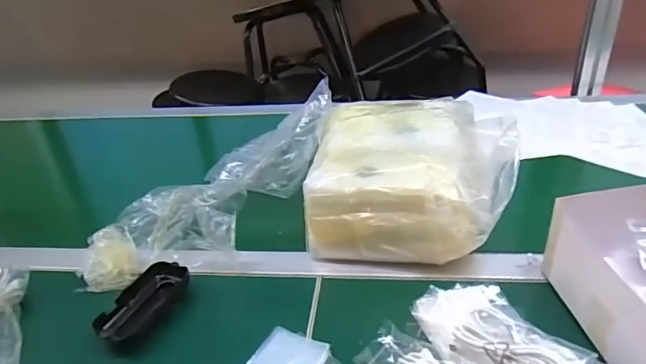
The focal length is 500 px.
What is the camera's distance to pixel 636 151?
2.388 feet

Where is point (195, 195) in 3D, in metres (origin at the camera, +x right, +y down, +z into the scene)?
(-0.158, 0.016, 0.618)

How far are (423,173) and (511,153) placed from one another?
0.098 m

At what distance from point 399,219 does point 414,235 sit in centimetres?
2.4

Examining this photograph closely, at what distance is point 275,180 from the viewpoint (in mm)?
738

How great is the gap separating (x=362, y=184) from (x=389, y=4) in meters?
1.209

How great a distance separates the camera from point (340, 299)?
552mm

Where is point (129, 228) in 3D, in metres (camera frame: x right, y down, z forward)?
(-0.245, 0.059, 0.630)

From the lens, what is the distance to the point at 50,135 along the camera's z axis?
86.57 inches

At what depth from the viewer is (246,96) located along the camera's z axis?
1.742 m

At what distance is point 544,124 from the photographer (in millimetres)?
829

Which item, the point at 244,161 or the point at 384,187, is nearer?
the point at 384,187

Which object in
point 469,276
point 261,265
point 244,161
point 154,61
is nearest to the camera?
point 469,276

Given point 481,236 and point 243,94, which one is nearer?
point 481,236

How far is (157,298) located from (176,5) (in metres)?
2.063

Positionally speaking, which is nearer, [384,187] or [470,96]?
[384,187]

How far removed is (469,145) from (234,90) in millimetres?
1284

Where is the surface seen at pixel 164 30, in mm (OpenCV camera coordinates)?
(-748, -714, 2341)

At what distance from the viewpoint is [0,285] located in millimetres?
549

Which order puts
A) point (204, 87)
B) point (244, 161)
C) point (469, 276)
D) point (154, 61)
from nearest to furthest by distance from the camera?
point (469, 276) → point (244, 161) → point (204, 87) → point (154, 61)

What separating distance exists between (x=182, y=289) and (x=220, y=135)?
182.1 cm

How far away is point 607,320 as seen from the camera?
428 mm

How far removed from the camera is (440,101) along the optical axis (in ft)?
2.200
